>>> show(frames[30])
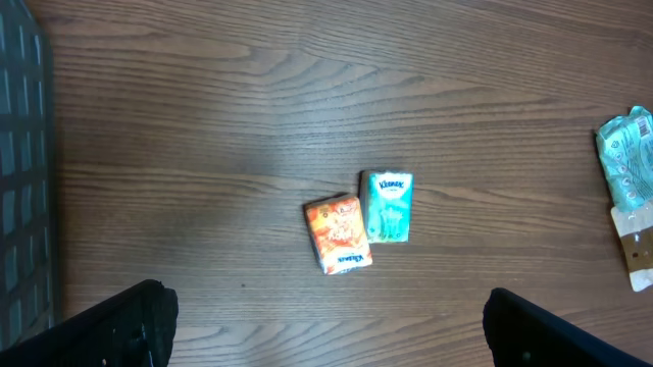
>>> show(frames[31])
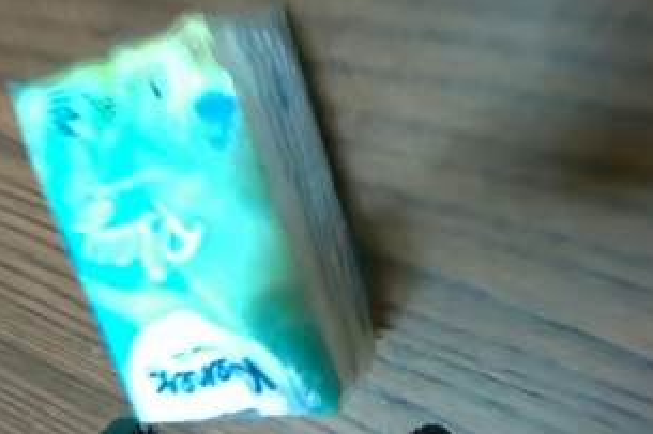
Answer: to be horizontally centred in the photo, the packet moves right.
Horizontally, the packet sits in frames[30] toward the right.
